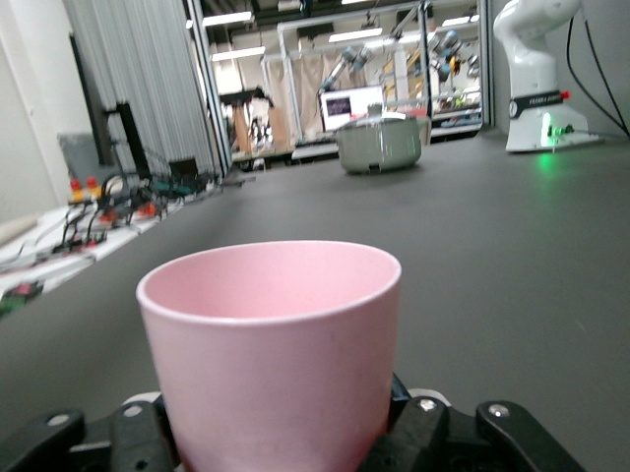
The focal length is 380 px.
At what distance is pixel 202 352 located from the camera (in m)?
0.077

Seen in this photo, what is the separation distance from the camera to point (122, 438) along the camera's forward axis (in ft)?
0.321

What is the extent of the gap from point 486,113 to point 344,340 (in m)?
1.842

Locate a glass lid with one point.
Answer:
[372, 120]

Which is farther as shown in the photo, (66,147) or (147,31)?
(147,31)

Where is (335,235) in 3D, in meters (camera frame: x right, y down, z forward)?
(0.025, -0.007, 0.554)

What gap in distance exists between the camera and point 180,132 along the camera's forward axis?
107.07 inches

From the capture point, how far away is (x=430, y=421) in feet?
0.342

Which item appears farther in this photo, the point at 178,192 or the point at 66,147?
the point at 66,147

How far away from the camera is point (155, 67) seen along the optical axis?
2594 mm

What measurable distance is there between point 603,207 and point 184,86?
106.70 inches

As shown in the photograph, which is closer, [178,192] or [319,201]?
[319,201]

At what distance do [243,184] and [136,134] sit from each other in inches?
14.92

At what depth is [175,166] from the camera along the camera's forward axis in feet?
5.009

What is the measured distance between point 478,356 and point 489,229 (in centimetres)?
27.2

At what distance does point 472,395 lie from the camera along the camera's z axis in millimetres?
208

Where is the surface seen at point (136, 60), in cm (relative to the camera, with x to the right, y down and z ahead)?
(-124.1, -122.8, 258.1)

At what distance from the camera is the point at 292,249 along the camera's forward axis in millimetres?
136

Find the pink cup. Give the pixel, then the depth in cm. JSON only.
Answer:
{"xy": [271, 345], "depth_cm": 7.5}
